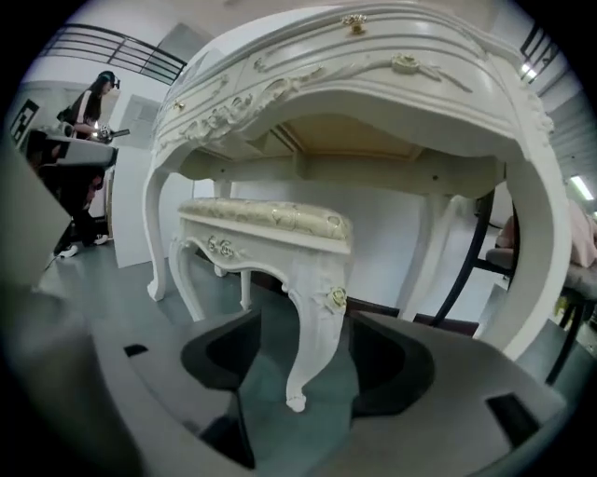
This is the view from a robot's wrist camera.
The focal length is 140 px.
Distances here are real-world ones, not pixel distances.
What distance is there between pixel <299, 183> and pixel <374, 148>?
33.3 cm

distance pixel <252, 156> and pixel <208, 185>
61.3 cm

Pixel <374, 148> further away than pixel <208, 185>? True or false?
False

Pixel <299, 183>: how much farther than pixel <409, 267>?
12.7 cm

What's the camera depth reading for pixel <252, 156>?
45.9 cm

